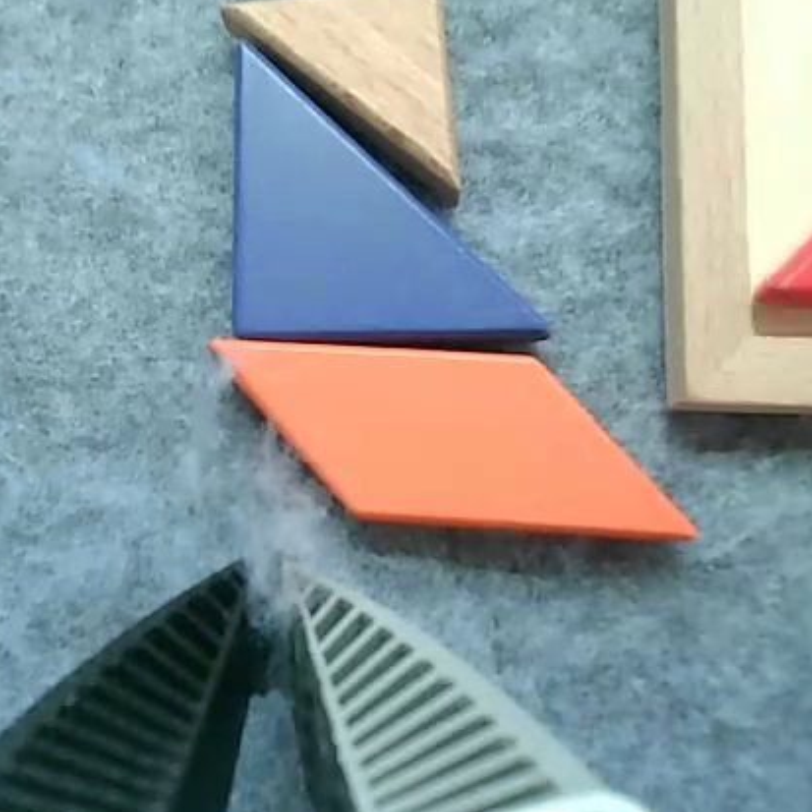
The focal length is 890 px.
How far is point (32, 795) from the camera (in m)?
0.084
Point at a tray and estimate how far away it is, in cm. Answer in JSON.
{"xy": [700, 195], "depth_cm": 12.9}
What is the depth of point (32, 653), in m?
0.134
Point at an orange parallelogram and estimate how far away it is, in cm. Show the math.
Position in the image: (457, 441)
Edge pixels: (447, 525), (459, 352)
Apparent size = √((459 − 447)² + (525 − 352)²) = 173 px
Real size ≈ 2.5 cm
Distance from the camera = focal length × real size ÷ apparent size = 890 × 2.5 ÷ 173 = 12.9 cm
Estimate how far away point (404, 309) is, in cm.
12.9
